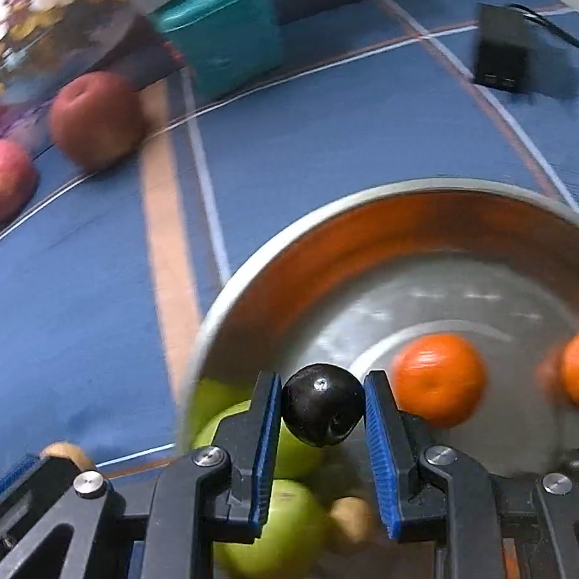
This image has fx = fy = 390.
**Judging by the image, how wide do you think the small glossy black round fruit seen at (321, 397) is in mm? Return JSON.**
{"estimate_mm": 25}

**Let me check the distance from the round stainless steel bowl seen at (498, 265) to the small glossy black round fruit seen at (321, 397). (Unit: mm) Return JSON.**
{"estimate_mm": 121}

